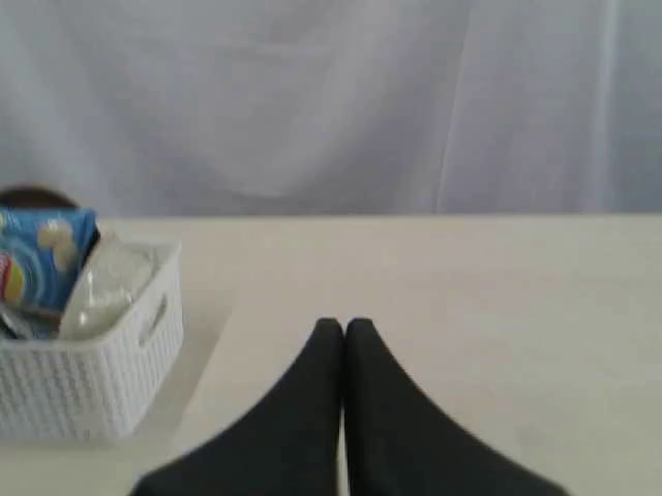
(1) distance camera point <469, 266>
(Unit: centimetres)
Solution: about 54.6 cm
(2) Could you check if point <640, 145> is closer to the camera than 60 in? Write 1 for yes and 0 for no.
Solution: 1
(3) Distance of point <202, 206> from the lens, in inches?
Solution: about 31.4 in
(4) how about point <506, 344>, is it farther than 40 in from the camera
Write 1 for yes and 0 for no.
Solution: 0
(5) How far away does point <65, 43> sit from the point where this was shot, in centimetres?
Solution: about 69.1 cm
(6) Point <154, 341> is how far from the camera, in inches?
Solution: about 16.0 in
